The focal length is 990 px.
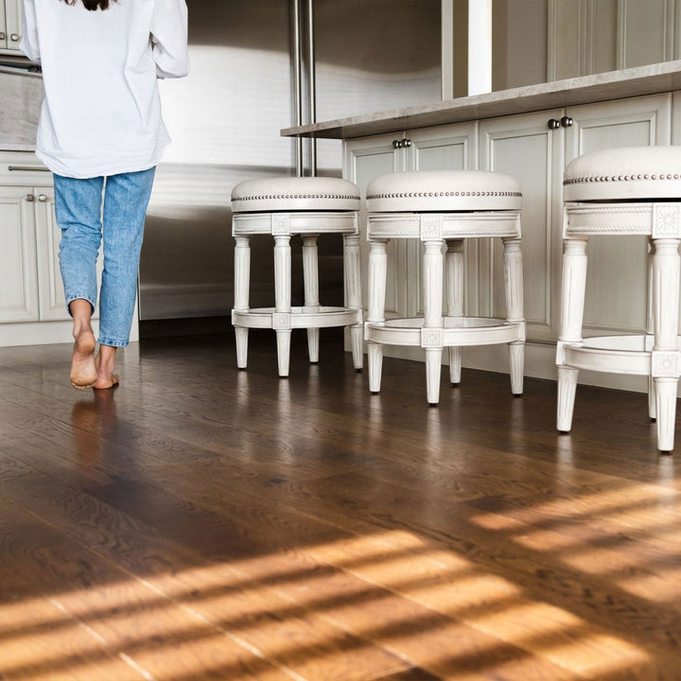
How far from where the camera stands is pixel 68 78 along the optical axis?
2734mm

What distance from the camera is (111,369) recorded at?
2.83 m

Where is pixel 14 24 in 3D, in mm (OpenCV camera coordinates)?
(-1425, -1384, 4332)

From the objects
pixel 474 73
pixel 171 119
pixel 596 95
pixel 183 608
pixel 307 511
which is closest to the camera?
pixel 183 608

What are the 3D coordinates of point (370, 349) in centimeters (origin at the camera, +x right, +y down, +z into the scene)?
(8, 2, 265)

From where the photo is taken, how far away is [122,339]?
9.16 ft

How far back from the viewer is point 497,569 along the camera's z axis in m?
1.21

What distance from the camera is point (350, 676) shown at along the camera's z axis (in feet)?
3.01

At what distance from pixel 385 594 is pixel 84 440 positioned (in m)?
1.10

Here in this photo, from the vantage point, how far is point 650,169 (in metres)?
1.85

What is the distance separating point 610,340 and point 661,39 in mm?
3034

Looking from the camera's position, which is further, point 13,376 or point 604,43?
point 604,43

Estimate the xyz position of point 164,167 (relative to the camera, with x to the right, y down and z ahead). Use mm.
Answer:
(-814, -797, 4570)

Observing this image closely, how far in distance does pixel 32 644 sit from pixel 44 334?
131 inches

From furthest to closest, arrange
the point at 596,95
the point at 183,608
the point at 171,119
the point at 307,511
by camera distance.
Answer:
the point at 171,119, the point at 596,95, the point at 307,511, the point at 183,608

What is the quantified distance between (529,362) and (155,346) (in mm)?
1723

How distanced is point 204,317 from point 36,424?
8.00 feet

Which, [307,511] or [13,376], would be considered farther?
[13,376]

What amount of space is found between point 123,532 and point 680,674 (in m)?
0.79

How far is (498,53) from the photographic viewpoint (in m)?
5.70

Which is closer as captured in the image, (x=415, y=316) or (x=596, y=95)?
(x=596, y=95)

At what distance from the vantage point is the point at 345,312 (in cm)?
311

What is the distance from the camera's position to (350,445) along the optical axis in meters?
1.97
